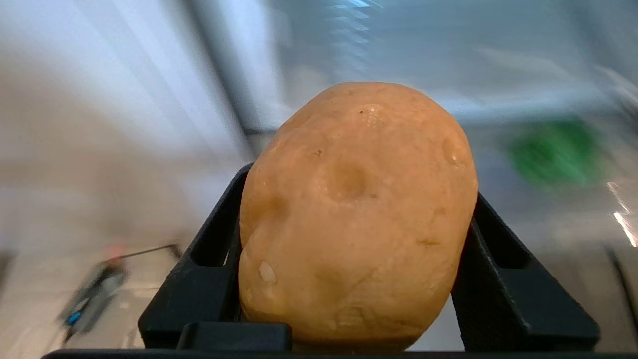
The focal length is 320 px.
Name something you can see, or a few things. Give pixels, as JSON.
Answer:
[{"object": "potato", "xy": [356, 214]}]

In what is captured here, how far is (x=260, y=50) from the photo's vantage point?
0.369m
